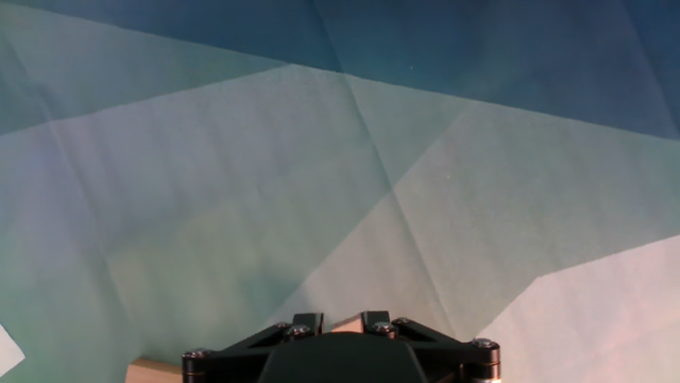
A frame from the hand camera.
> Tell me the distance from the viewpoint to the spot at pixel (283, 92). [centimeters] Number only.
35.4
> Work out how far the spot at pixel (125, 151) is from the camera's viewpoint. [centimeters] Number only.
35.5
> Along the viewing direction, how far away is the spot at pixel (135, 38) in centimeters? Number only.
35.6
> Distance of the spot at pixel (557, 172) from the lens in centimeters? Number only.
35.1
